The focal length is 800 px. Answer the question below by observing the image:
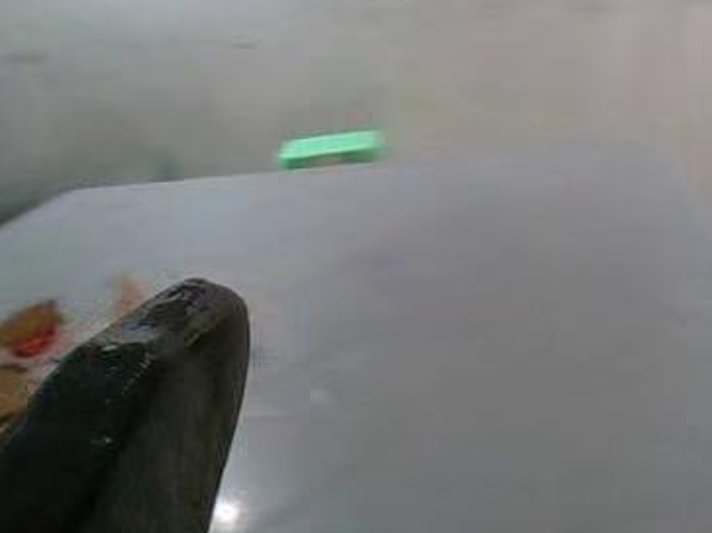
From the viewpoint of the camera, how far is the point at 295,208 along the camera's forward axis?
904 mm

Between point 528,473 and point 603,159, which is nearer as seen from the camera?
point 528,473

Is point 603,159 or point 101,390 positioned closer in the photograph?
point 101,390

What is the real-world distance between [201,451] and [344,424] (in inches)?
13.01

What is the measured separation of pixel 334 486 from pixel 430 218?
1.628 feet

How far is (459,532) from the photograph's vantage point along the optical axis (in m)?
0.32

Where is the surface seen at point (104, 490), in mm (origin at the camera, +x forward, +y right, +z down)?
(63, -19, 17)

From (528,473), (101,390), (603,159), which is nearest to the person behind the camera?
(101,390)

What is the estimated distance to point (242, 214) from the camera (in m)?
0.92

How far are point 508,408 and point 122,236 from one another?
2.000 ft

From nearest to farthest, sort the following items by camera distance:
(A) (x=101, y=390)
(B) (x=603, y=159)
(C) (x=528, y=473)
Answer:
(A) (x=101, y=390), (C) (x=528, y=473), (B) (x=603, y=159)

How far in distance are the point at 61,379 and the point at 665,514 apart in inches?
11.04

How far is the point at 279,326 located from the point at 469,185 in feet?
1.34

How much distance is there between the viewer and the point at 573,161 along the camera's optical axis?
89.7 cm

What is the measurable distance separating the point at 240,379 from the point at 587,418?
30.3 cm

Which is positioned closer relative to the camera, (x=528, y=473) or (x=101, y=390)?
(x=101, y=390)

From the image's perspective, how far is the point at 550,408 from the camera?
0.39 m

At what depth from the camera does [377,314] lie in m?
0.54

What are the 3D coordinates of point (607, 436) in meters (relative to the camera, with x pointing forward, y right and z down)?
(0.357, 0.115, 0.078)

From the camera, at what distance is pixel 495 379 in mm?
428

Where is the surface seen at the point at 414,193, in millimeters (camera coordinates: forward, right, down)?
(890, 66, -83)

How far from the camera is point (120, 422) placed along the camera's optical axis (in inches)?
2.68

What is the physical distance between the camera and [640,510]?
305 millimetres
